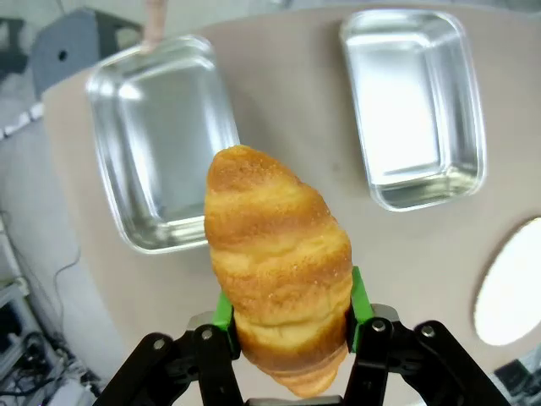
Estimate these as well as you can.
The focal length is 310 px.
quick q: the croissant located at (276, 263) under 300 mm from the cam? (Y/N)

Y

How far are the croissant located at (276, 263) and the surface at (181, 14) from each other? Give it in mm. Just the number.

1306

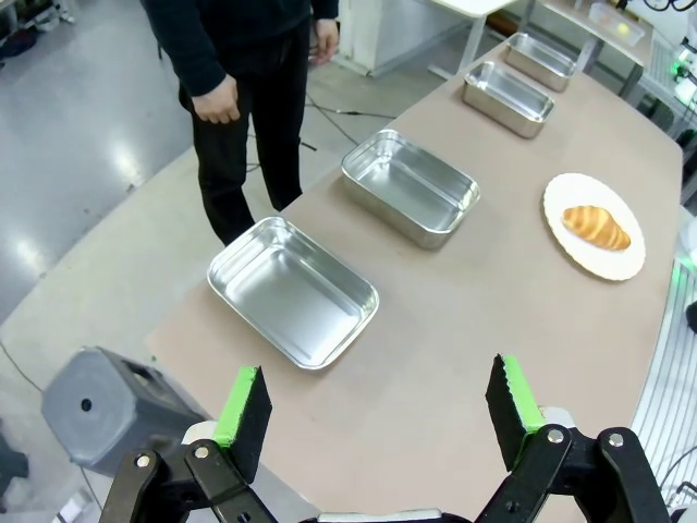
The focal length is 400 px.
quick q: the container located at (292, 290) under 1000 mm from the cam? (Y/N)

Y

How far are the bread located at (596, 228) and the surface at (653, 372) from each other? Give it in mm. Just the number.

360

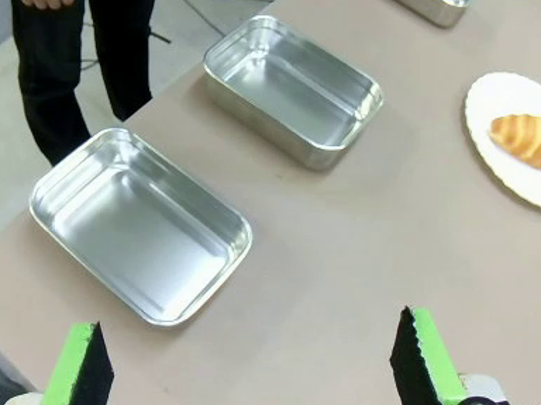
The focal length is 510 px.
quick q: the surface at (423, 123) under 2000 mm from the cam? (Y/N)

Y

How far are the bread located at (533, 141) and the surface at (286, 73) from each other? Give it in mm. Just the number.

330

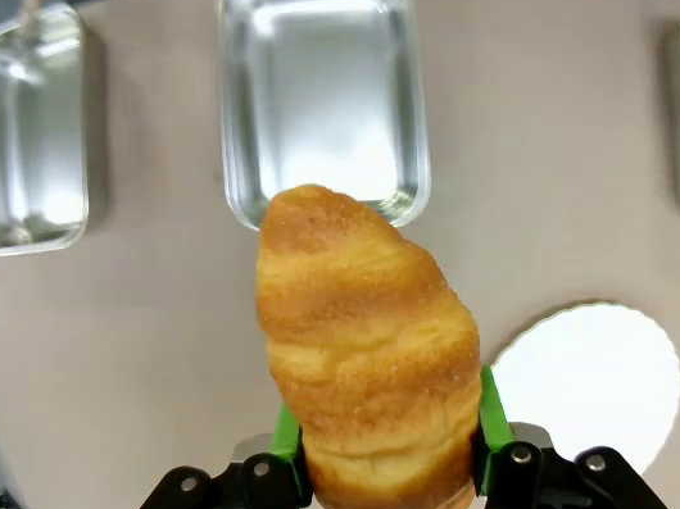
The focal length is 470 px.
quick q: the bread located at (370, 372) under 200 mm from the cam? (Y/N)

Y

How far are the surface at (344, 172) and the bread located at (370, 372) from each other? Give it in mm. Just the number.

256

